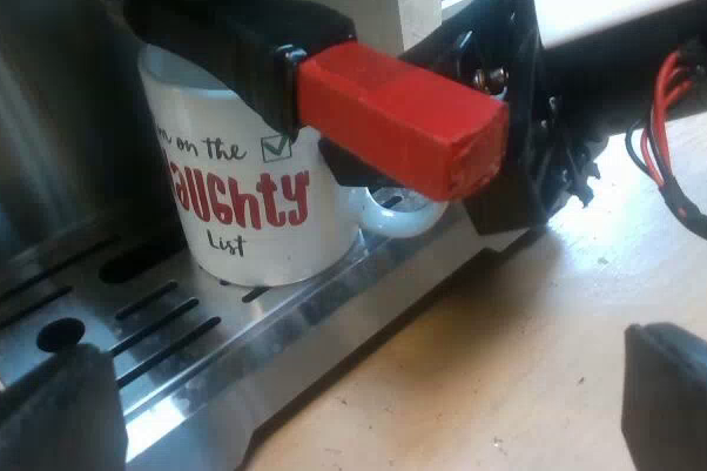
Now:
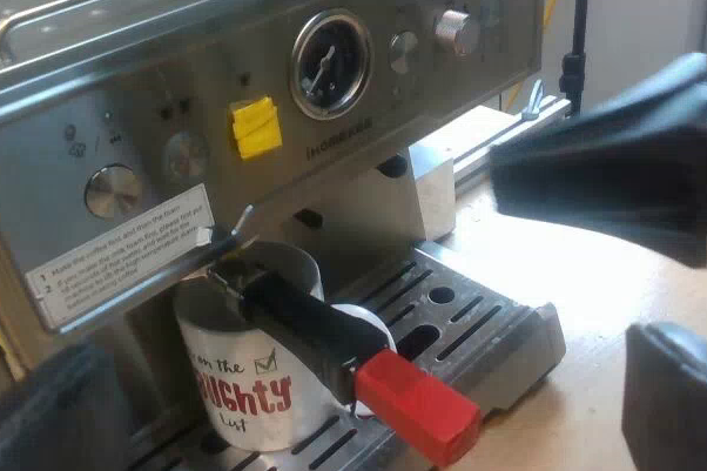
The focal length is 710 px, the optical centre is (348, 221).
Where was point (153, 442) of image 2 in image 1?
[38, 268]
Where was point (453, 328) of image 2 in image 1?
hidden
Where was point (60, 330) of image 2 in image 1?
out of view
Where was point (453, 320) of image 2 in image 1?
hidden
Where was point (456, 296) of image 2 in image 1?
hidden
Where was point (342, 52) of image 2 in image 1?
out of view
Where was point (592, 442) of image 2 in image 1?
[604, 292]
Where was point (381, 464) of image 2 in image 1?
[339, 298]
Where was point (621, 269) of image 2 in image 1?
hidden
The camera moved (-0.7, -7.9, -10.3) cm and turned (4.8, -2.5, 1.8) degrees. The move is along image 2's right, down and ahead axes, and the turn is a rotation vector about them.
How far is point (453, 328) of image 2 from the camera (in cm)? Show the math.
Same point in image 1: hidden, so can't triangulate
Depth by eye: about 48.2 cm
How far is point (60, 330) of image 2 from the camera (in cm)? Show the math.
Same point in image 1: out of view, so can't triangulate
Depth by eye: about 24.9 cm
